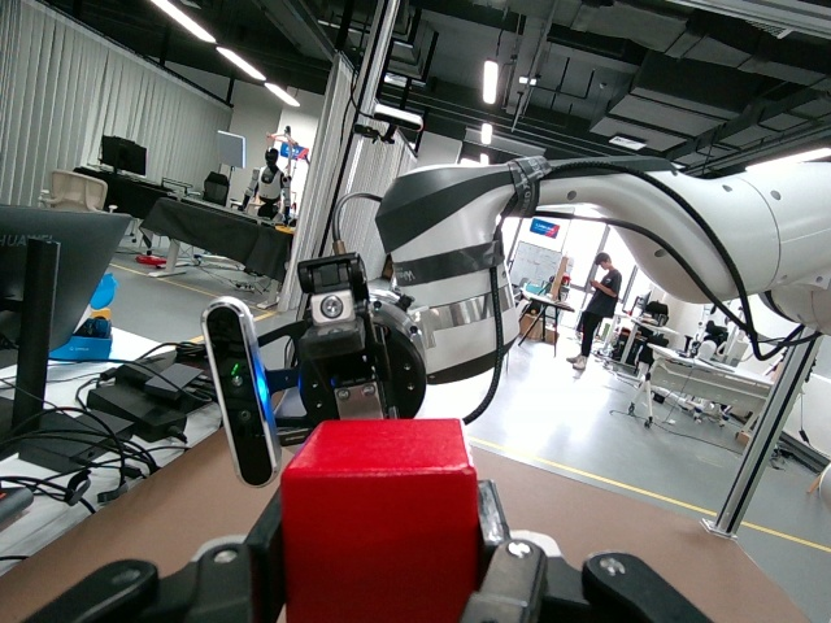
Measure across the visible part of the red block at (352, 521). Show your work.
Real size ≈ 5.0 cm
Opposite edges: (282, 521), (478, 521)
Size in pixels = 478 - 282 = 196 px
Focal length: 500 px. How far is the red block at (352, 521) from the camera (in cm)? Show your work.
Distance from the camera = focal length × real size / size in pixels = 500 × 5.0 / 196 = 12.8 cm
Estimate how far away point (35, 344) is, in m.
0.812
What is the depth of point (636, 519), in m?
1.202
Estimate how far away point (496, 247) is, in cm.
40.4
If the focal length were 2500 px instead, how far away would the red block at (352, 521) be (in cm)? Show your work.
Distance from the camera = focal length × real size / size in pixels = 2500 × 5.0 / 196 = 63.8 cm
